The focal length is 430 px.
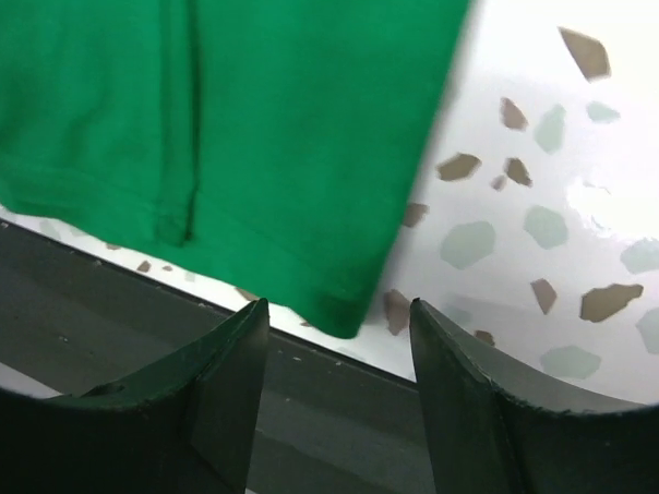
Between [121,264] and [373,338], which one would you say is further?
[121,264]

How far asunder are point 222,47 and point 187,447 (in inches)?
5.34

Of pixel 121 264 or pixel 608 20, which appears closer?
pixel 608 20

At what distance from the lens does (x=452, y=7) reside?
0.125 m

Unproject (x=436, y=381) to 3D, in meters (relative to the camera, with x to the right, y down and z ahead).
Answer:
(0.026, 0.033, 0.104)

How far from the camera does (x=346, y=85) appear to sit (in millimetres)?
144

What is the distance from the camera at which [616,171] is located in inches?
4.96

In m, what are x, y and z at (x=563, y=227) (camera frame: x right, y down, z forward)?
(0.077, -0.006, 0.137)

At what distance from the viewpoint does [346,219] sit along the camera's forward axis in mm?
159

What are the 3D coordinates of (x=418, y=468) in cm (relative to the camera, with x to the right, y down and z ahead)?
(4.1, 10.3, 19.4)

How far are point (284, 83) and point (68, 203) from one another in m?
0.122

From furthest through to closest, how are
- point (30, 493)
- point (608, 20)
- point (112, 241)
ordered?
point (112, 241)
point (608, 20)
point (30, 493)

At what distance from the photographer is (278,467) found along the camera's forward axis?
0.744 ft

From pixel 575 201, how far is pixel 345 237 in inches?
3.07

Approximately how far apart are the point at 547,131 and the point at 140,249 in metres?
0.179

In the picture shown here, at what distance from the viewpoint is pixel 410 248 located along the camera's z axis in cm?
16.0

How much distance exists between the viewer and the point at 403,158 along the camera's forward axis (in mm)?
146

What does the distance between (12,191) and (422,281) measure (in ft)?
0.650

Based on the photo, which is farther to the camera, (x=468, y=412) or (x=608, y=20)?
(x=608, y=20)

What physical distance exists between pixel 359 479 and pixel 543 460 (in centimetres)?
17.9

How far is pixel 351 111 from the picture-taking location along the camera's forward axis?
14.6 centimetres

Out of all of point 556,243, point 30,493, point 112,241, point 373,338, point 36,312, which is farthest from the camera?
point 36,312

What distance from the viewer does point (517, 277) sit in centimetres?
14.9
